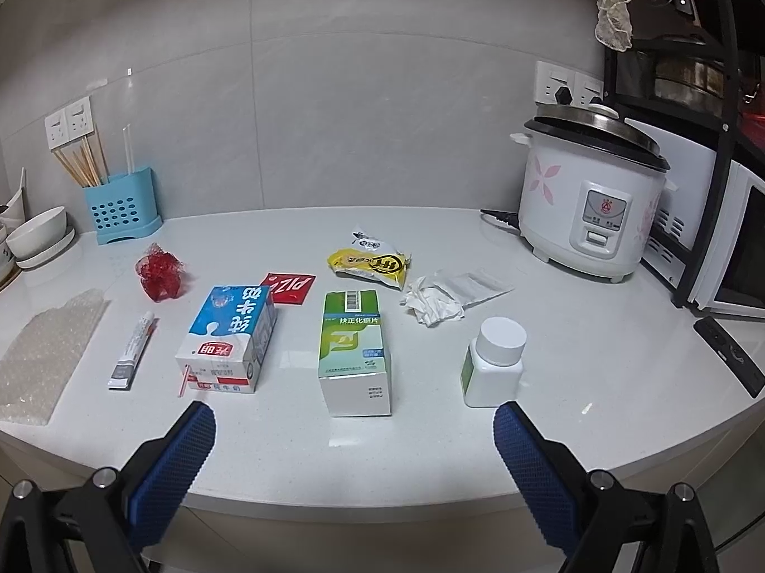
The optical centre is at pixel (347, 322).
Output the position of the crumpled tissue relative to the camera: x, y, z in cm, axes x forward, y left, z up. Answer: (35.0, -7.7, 0.6)
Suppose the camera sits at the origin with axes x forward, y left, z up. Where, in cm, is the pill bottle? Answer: (23.4, -10.0, -3.8)
